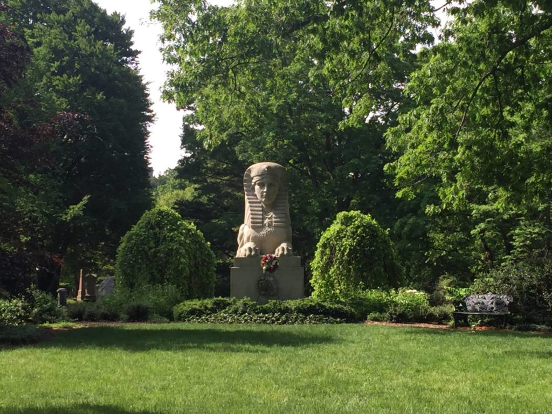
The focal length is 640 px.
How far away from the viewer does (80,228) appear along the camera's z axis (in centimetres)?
2797

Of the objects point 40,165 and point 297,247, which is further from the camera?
point 297,247

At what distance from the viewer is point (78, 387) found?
6.88 metres

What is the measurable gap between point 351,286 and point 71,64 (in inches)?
760

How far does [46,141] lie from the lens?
12.4 m

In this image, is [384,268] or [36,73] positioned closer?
[384,268]

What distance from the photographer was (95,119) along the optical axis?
28.9 m

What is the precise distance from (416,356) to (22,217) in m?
8.33

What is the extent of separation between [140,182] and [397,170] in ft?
65.7

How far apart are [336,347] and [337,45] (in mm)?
5092

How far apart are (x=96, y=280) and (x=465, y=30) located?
1287 inches

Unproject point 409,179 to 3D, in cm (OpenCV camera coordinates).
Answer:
(317, -64, 1509)

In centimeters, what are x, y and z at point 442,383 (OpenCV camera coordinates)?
(187, 198, 717)

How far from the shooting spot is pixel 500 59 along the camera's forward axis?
10523 mm

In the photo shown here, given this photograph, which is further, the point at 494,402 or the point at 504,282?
the point at 504,282

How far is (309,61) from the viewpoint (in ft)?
85.3

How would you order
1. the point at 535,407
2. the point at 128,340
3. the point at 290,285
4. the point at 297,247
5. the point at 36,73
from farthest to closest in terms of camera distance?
1. the point at 297,247
2. the point at 36,73
3. the point at 290,285
4. the point at 128,340
5. the point at 535,407

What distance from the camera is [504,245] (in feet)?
91.3

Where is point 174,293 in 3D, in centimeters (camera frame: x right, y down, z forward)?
(-290, 248, 1827)

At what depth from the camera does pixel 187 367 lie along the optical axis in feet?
26.6

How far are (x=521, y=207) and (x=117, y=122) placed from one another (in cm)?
2058

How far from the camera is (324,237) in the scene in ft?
62.5

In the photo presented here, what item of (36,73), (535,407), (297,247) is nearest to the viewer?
(535,407)
